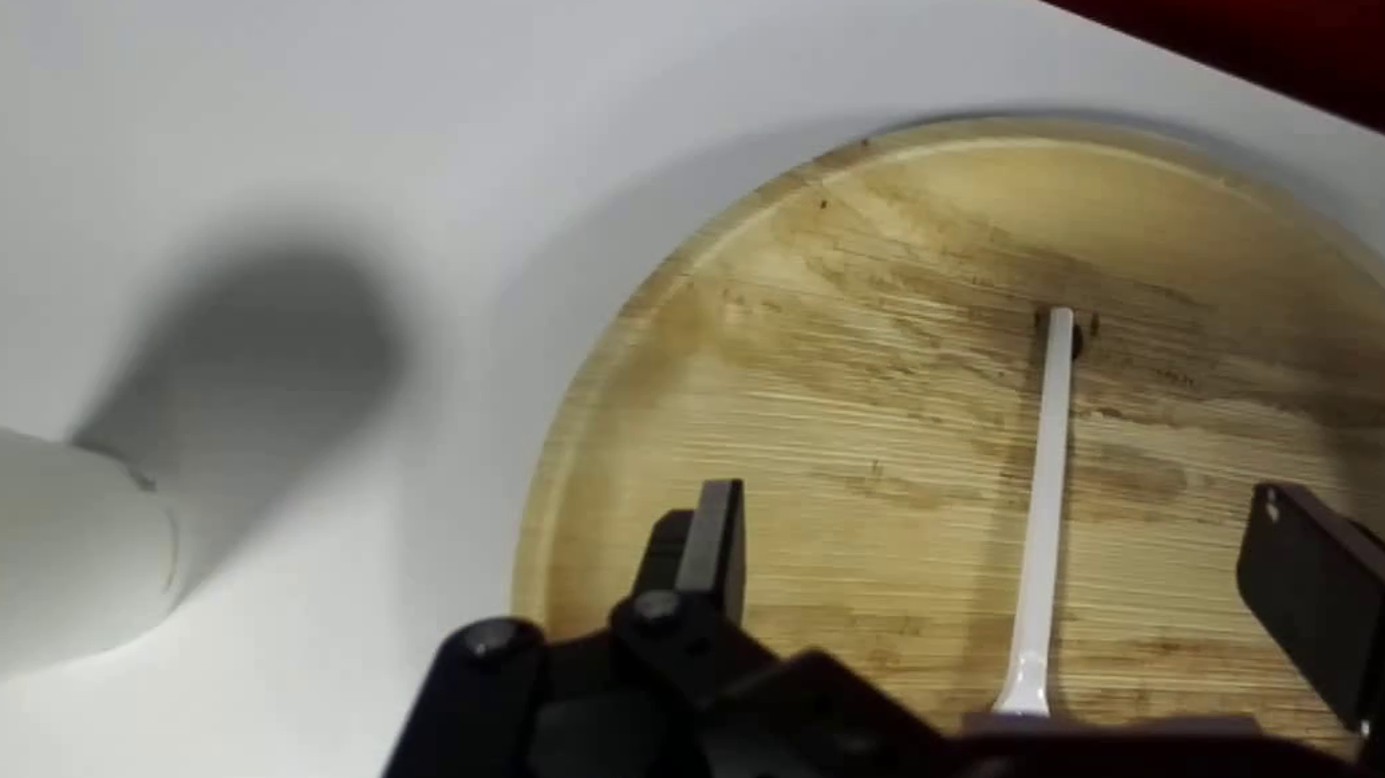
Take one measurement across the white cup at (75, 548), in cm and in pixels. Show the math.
Physical size ≈ 5.3 cm
Endpoints: (75, 446), (75, 659)
Size in pixels = 659 - 446 = 213 px
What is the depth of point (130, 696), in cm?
25.2
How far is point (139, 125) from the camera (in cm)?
28.0
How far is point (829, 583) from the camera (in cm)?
25.1
